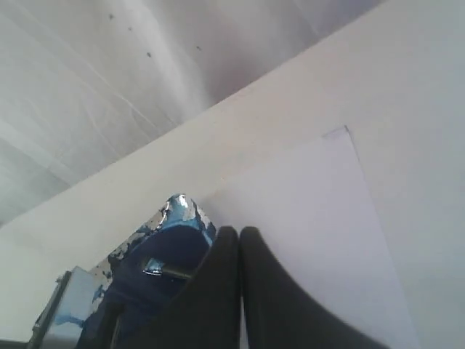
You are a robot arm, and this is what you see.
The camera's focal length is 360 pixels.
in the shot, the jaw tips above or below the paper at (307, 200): below
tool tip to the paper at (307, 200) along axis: 27.1 centimeters
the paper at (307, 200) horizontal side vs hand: right
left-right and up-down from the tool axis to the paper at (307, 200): 8.9 centimeters right, 11.6 centimeters down
